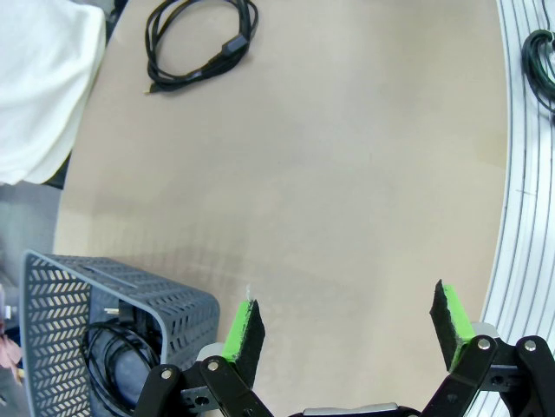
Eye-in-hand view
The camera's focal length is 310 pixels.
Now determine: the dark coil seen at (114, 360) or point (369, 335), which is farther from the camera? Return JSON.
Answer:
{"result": "dark coil seen at (114, 360)"}
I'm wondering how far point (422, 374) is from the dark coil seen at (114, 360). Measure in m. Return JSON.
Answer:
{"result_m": 0.403}
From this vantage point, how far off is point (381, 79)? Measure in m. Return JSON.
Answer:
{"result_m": 0.326}
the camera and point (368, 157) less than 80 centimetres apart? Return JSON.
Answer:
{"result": true}
